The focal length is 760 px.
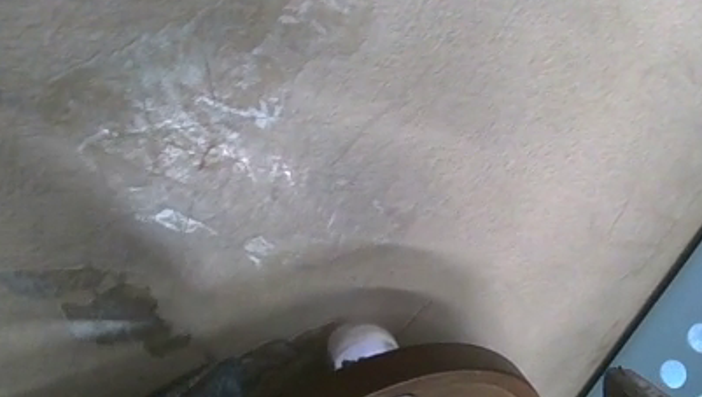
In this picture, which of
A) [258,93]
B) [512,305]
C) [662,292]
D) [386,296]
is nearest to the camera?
[258,93]

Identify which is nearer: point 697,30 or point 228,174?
point 228,174

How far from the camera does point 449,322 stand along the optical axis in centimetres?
20.0

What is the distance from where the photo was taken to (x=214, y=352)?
0.17m

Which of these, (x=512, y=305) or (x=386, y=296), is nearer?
(x=386, y=296)

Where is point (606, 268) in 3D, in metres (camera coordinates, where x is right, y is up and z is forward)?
(0.077, -0.021, 0.218)

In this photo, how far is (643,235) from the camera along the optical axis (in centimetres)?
21.7

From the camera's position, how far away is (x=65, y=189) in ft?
0.45

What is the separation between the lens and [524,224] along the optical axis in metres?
0.19

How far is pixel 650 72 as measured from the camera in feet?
0.59

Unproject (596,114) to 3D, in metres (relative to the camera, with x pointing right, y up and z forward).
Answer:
(0.060, 0.021, 0.180)

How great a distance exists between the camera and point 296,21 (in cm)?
13.7

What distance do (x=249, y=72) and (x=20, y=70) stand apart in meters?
0.04

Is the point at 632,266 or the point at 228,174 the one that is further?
the point at 632,266

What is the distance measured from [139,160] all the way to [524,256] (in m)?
0.10

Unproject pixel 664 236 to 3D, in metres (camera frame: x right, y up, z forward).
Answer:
(0.097, -0.012, 0.222)

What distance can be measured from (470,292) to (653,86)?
7.1cm

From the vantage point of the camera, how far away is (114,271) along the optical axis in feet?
0.49

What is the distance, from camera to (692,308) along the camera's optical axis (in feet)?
0.73

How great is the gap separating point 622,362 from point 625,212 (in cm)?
6.3

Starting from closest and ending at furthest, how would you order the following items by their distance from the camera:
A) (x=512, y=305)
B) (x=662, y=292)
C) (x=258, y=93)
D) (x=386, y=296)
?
(x=258, y=93) < (x=386, y=296) < (x=512, y=305) < (x=662, y=292)

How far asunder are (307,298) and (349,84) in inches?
2.06
